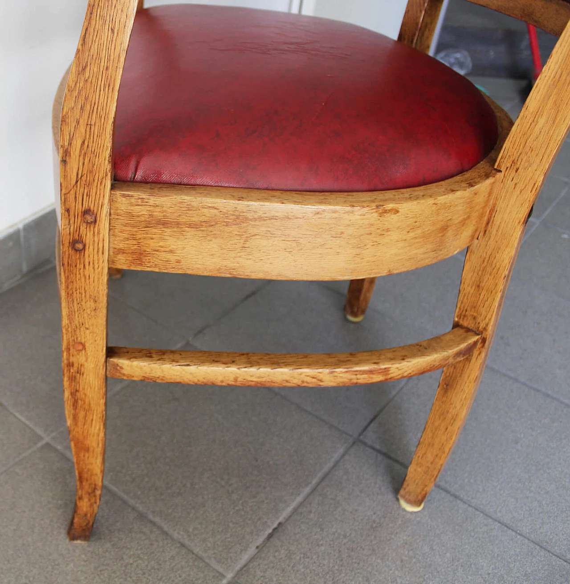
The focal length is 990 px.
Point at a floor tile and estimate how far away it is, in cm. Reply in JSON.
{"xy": [214, 459], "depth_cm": 134.3}
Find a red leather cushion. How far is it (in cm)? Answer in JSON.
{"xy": [289, 104], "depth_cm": 99.6}
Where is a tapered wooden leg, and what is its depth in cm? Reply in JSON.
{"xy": [468, 369], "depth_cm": 115.9}
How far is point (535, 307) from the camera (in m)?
1.79
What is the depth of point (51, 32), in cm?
148.8
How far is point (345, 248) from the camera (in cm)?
99.0
